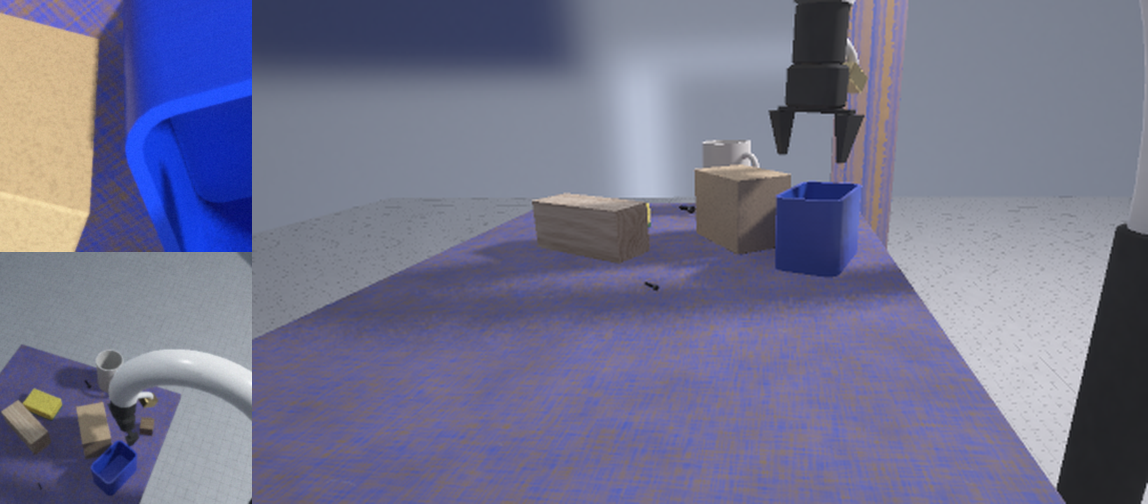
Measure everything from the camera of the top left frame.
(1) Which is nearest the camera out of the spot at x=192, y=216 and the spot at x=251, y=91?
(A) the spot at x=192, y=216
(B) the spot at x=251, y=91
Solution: (B) the spot at x=251, y=91
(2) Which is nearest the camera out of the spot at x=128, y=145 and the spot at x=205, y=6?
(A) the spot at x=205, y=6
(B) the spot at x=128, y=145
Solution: (B) the spot at x=128, y=145
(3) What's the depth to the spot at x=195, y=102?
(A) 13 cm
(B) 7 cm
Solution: (A) 13 cm
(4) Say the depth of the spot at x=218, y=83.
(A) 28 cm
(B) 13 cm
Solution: (B) 13 cm
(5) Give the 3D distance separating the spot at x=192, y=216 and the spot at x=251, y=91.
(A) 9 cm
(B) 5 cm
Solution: (A) 9 cm
